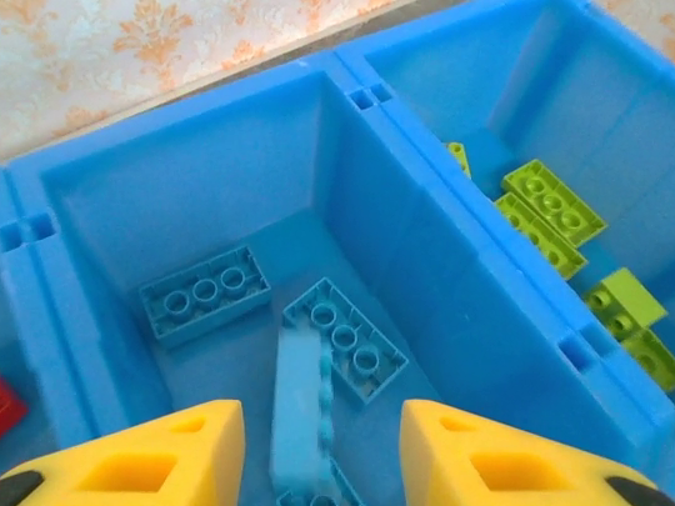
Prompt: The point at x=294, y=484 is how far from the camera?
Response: Approximately 20.3 cm

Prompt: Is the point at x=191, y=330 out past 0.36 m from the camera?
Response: No

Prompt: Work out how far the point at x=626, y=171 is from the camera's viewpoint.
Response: Approximately 29.2 cm

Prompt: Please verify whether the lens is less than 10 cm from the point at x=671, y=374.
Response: No

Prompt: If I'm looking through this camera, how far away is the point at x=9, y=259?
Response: Approximately 16.7 cm

